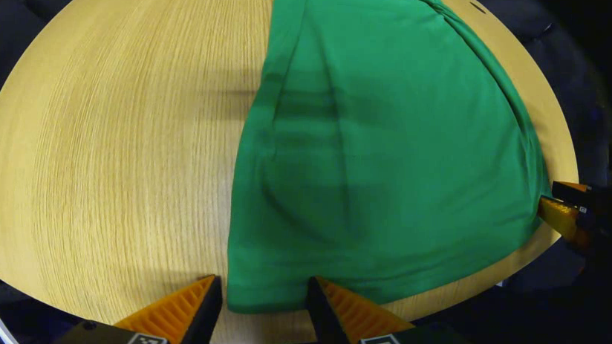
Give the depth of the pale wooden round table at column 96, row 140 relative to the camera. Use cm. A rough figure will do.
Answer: The range from the camera to the pale wooden round table at column 96, row 140 is 12 centimetres.
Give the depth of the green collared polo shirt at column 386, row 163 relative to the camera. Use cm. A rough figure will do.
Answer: The range from the camera to the green collared polo shirt at column 386, row 163 is 15 centimetres.
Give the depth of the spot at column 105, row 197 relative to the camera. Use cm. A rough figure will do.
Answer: The range from the camera to the spot at column 105, row 197 is 12 centimetres.
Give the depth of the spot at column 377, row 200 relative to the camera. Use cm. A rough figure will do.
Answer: The range from the camera to the spot at column 377, row 200 is 15 centimetres.
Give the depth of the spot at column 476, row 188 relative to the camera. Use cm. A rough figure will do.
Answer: The range from the camera to the spot at column 476, row 188 is 17 centimetres.
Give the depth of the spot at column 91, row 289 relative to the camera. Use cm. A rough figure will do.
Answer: The range from the camera to the spot at column 91, row 289 is 10 centimetres.
